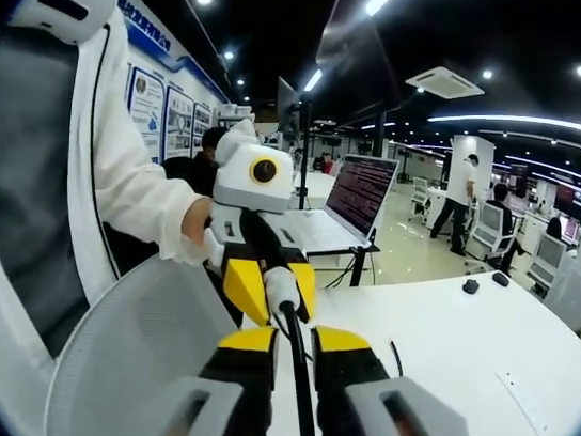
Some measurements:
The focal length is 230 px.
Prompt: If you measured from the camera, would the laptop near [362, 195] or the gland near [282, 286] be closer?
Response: gland

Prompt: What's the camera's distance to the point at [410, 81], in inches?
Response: 97.3

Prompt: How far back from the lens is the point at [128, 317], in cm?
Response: 21.4

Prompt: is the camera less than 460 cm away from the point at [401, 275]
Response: Yes

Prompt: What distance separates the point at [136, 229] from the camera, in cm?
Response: 26.8

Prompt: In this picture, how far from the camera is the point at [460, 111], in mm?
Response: 3237

